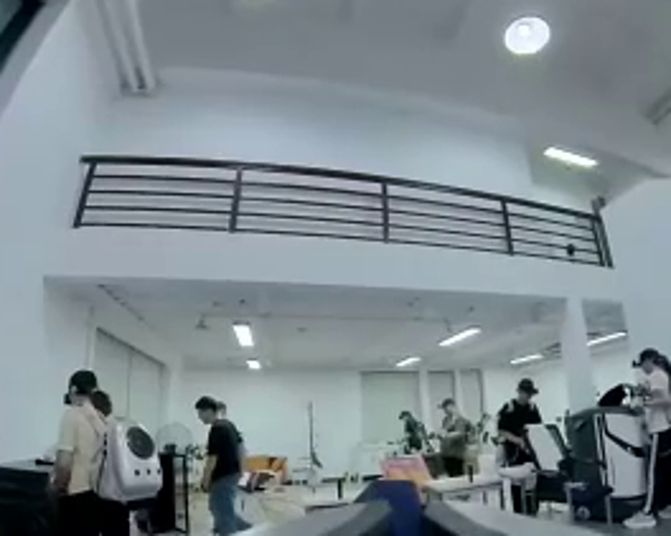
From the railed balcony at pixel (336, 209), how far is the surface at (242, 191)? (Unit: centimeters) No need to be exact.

About 95 cm.

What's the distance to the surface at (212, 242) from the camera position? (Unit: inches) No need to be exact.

That's 134 in.

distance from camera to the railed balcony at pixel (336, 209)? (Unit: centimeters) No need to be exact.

The railed balcony at pixel (336, 209) sits about 393 cm away.

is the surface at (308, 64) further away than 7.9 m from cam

No.

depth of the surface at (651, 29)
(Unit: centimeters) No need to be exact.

Roughly 346 cm from the viewpoint.

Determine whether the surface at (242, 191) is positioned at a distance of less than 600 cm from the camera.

Yes.

